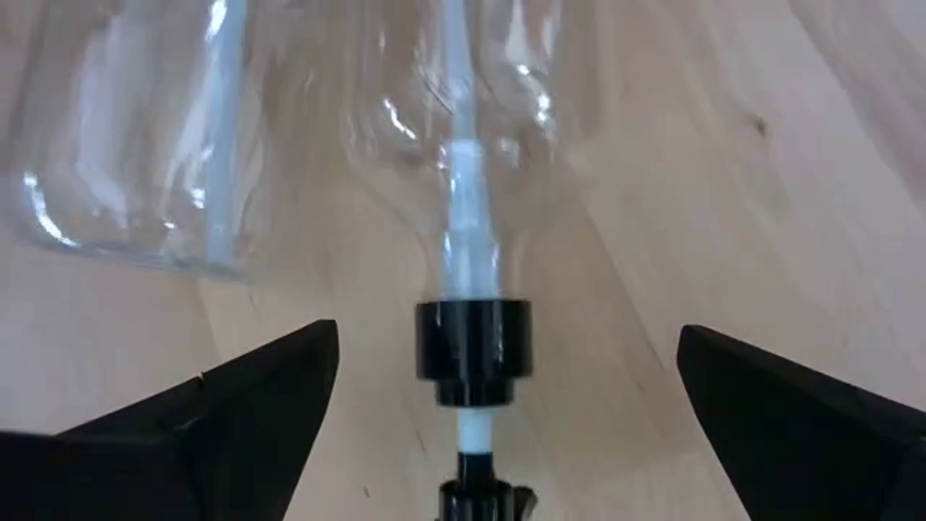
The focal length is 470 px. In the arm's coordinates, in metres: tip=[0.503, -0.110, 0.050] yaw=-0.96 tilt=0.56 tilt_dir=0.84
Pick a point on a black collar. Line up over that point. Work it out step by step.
Black collar: pixel (475, 349)
Where the gripper would land: (513, 347)
Gap right in the image ≈ -0.010 m
Gap up in the image ≈ 0.000 m
Image right, in the arm's axes = (cos(yaw), sin(yaw)) = (cos(-0.96), sin(-0.96)) = (0.574, -0.819)
Image up, in the arm's axes = (-sin(yaw), cos(yaw)) = (0.819, 0.574)
Move = gap right × image right + gap up × image up = -0.010 × (0.574, -0.819) + 0.000 × (0.819, 0.574) = (-0.006, 0.008) m
Target = tip + move = (0.503, -0.110) + (-0.006, 0.008) = (0.497, -0.102) m
Length of the move = √((-0.006)² + 0.008²) = 0.010 m
Lined up before the move (within 0.02 m)? 0.010 < 0.02, so yes
